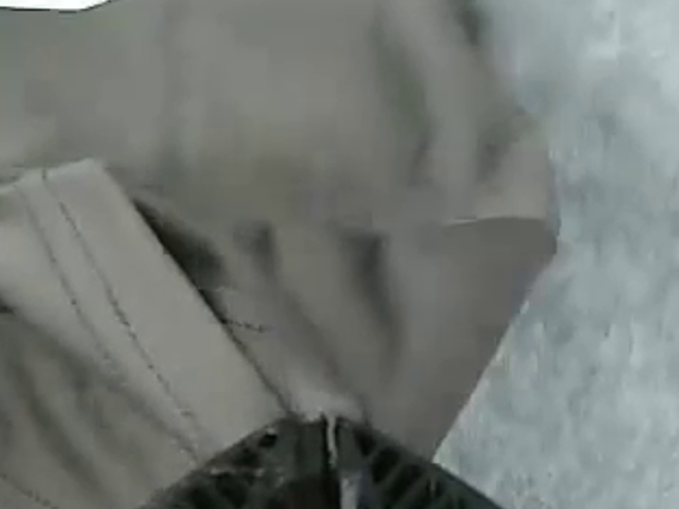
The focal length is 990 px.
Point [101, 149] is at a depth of 25.6 centimeters.
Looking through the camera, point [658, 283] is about 28.3 centimeters away.
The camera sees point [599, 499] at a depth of 28.4 centimeters.
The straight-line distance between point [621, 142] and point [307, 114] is 9.4 centimeters.
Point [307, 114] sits 25.5 centimeters from the camera.
